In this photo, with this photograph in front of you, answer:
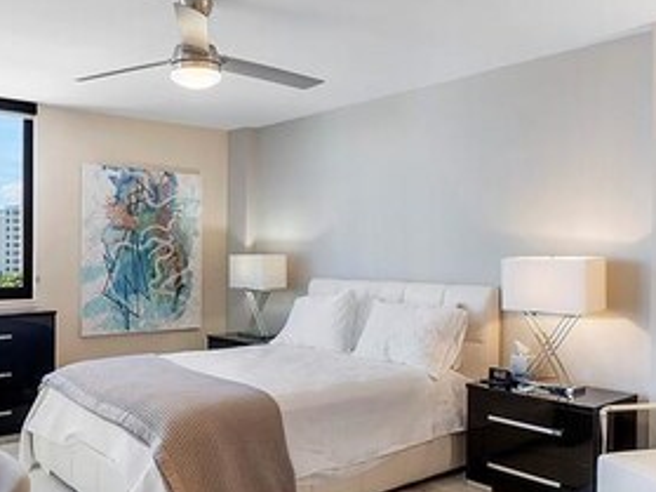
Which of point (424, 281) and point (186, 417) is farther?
point (424, 281)

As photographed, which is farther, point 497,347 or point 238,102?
point 238,102

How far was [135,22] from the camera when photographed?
3.38m

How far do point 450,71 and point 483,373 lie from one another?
6.67 feet

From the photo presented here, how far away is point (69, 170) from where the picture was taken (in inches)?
213

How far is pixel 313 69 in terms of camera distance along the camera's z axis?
432cm

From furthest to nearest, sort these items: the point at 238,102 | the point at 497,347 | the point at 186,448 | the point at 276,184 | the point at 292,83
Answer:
the point at 276,184 → the point at 238,102 → the point at 497,347 → the point at 292,83 → the point at 186,448

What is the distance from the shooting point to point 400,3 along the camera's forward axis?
322cm

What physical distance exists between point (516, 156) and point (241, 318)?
10.6 feet

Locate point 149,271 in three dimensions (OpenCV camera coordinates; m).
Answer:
(-1.66, 0.24, 5.89)

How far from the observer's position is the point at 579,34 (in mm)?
3738

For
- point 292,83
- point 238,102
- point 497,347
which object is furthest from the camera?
point 238,102

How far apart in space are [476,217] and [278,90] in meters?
1.70

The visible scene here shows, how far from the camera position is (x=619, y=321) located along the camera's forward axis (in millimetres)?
3815

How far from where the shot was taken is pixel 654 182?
3603mm

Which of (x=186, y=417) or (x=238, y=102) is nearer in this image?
(x=186, y=417)

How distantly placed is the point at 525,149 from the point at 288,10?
186 cm

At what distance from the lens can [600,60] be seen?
3.91m

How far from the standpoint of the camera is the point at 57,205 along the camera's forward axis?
17.6ft

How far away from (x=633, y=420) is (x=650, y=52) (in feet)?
6.55

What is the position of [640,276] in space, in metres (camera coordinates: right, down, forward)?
(1.74, 0.18, 3.74)

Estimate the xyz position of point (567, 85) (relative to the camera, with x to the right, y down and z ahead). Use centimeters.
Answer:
(144, -97, 407)

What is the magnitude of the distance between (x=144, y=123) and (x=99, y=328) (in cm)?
190
